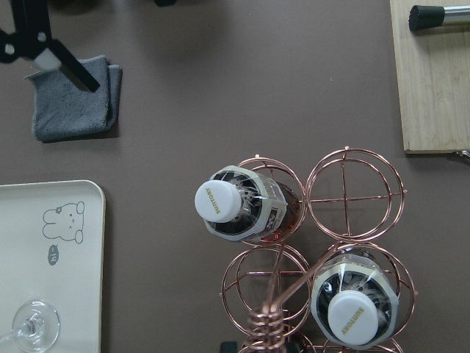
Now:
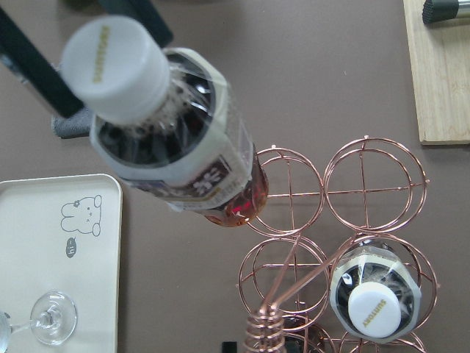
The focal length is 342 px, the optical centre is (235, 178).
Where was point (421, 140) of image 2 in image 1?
[405, 148]
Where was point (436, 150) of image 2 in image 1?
[419, 159]
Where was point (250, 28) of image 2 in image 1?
[235, 31]
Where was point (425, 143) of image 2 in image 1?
[409, 151]
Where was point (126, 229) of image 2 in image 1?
[109, 236]
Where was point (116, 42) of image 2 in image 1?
moved
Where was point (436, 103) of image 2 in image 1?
[420, 112]
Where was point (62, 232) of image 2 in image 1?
[43, 238]
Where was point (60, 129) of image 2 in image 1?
[41, 133]
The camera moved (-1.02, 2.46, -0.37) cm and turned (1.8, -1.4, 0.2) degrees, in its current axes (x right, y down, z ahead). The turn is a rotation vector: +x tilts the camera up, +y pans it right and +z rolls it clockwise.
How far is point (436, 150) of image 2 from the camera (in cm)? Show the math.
Match in image 1: (419, 159)
Lens distortion: small
With the camera's turn undone = (419, 159) rotated by (-1.8, 1.4, -0.2) degrees = (430, 169)
Disparity in y = 169 − 150 = 19 px
Pixels from centre = 169 − 178 = -9 px
Depth = (focal length × move down − pixels from centre × move ahead) ÷ disparity = (342 × 2.46 − (-9) × (-0.37)) ÷ 19 = (841.32 − 3.33) ÷ 19 = 837.99 ÷ 19 = 44.1 cm
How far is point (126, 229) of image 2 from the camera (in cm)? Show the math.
Match in image 1: (109, 236)
Lens distortion: small
With the camera's turn undone = (109, 236) rotated by (-1.8, 1.4, -0.2) degrees = (118, 247)
Disparity in y = 247 − 229 = 18 px
Pixels from centre = 247 − 178 = 69 px
Depth = (focal length × move down − pixels from centre × move ahead) ÷ disparity = (342 × 2.46 − 69 × (-0.37)) ÷ 18 = (841.32 − (-25.53)) ÷ 18 = 866.85 ÷ 18 = 48.2 cm
